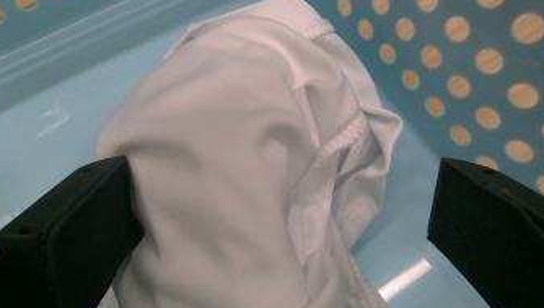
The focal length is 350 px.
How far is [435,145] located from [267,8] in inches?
3.67

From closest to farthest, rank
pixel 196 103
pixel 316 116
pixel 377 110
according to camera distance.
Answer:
pixel 196 103 < pixel 316 116 < pixel 377 110

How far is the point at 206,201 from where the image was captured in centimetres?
6.9

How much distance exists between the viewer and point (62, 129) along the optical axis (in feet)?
0.499

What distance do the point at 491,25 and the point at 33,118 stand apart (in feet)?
0.595

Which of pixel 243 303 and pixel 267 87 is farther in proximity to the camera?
pixel 267 87

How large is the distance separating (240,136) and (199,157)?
1.4 cm

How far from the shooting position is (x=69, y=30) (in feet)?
0.548

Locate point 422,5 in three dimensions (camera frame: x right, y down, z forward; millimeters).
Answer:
(54, -53, 131)

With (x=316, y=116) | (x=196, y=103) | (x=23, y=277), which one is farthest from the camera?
(x=316, y=116)

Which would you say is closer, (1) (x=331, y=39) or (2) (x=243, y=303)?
(2) (x=243, y=303)

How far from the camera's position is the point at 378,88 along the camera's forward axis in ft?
0.559

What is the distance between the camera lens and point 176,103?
0.257ft

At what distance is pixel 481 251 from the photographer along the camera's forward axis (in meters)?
0.080

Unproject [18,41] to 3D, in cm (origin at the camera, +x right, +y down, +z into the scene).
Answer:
(-11.9, -5.3, 15.8)

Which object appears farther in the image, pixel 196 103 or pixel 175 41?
pixel 175 41

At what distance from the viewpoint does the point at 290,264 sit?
7.4 cm

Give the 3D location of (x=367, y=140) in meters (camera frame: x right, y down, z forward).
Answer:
(0.034, -0.005, 0.131)

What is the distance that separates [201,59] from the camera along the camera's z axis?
3.52 inches

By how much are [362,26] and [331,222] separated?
0.093 meters

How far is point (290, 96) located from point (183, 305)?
5.9 centimetres

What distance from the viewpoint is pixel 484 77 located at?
125 millimetres
